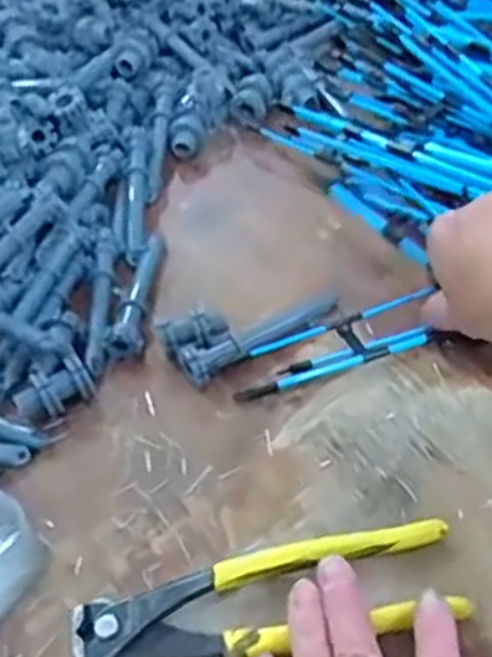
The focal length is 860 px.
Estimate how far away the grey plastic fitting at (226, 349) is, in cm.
45.7
